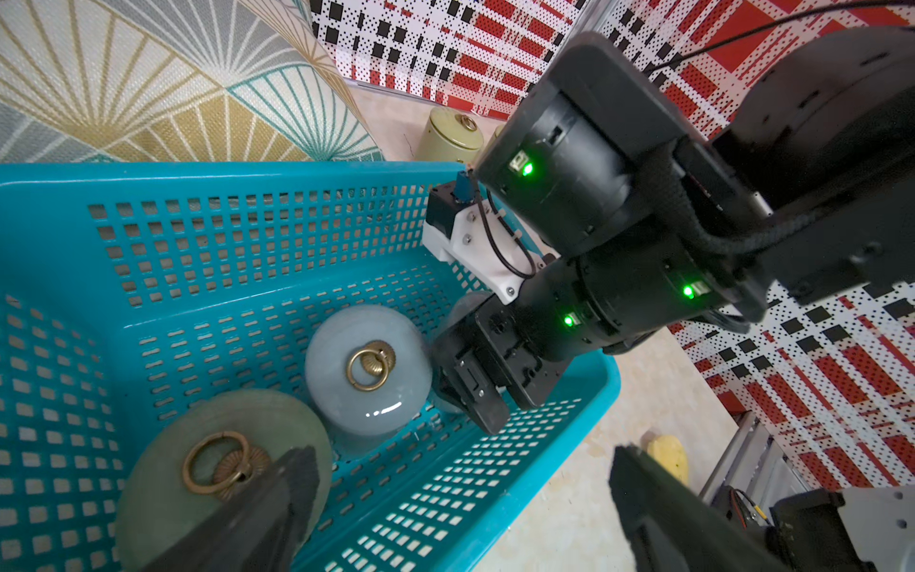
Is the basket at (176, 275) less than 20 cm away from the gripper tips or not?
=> no
